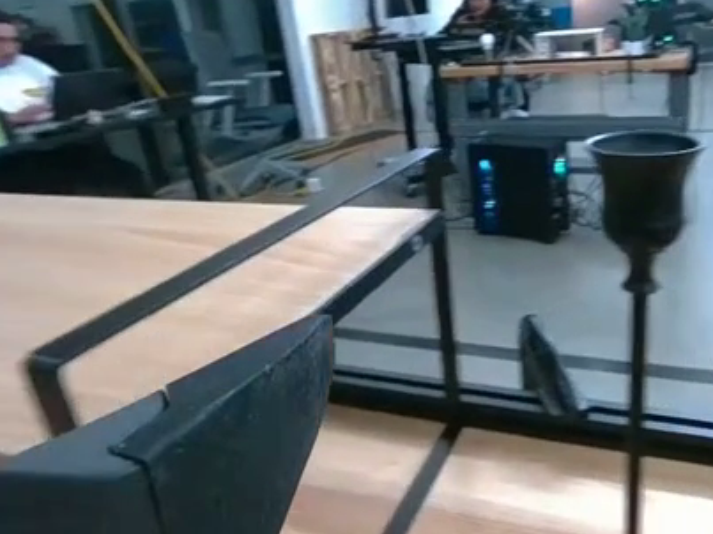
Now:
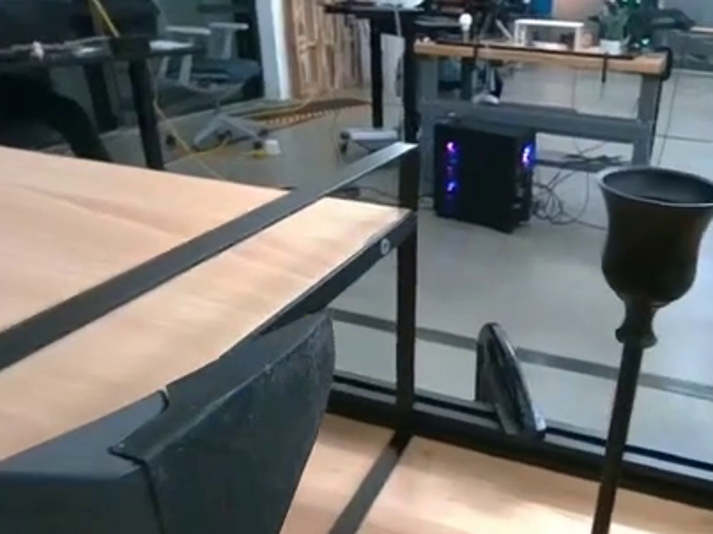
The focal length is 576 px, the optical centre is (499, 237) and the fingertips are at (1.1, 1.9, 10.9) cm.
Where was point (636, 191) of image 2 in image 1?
[620, 149]
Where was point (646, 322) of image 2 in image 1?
[646, 269]
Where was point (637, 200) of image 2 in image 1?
[620, 155]
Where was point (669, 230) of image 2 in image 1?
[651, 176]
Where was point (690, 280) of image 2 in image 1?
[679, 224]
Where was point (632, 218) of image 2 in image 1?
[619, 172]
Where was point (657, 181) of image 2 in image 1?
[644, 141]
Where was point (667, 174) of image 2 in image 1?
[655, 135]
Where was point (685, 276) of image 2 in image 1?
[672, 220]
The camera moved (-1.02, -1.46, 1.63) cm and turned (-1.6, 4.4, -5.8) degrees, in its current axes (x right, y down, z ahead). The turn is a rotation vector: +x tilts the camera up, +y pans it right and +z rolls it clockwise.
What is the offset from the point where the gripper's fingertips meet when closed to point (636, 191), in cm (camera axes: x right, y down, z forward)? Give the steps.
Same point in image 1: (620, 149)
Lens distortion: small
Corrected for the turn = (620, 149) rotated by (1.6, -4.4, 5.8) degrees = (584, 144)
Disparity in x = 584 - 636 = -52 px
Pixels from centre = 584 - 499 = 85 px
Depth = (focal length × move right - pixels from centre × move ahead) / disparity = (576 × (-1.02) - 85 × 1.63) / (-52) = (-587.52 - 138.55) / (-52) = -726.07 / (-52) = 14.0 cm
Right of the camera = (x - centre x) × depth / focal length = (636 - 499) × 14.0 / 576 = 3.3 cm
Down from the camera = (y - centre y) × depth / focal length = (191 - 237) × 14.0 / 576 = -1.1 cm
Offset = (right, down, depth) - fingertips = (3.3, -1.1, 14.0) - (1.1, 1.9, 10.9) = (2.2, -3.0, 3.1) cm
If I closed now, would that point be between the fingertips? no
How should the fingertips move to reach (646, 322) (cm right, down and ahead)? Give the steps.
Same point in image 1: (646, 269)
Lens distortion: small
Corrected for the turn = (646, 269) rotated by (1.6, -4.4, 5.8) degrees = (597, 265)
Disparity in y = 265 - 322 = -57 px
Pixels from centre = 265 - 237 = 28 px
Depth = (focal length × move down - pixels from centre × move ahead) / disparity = (576 × (-1.46) - 28 × 1.63) / (-57) = (-840.96 - 45.64) / (-57) = -886.6 / (-57) = 15.6 cm
Right of the camera = (x - centre x) × depth / focal length = (646 - 499) × 15.6 / 576 = 4.0 cm
Down from the camera = (y - centre y) × depth / focal length = (322 - 237) × 15.6 / 576 = 2.3 cm
Offset = (right, down, depth) - fingertips = (4.0, 2.3, 15.6) - (1.1, 1.9, 10.9) = (2.9, 0.4, 4.7) cm
If I closed now, would that point be between the fingertips? no
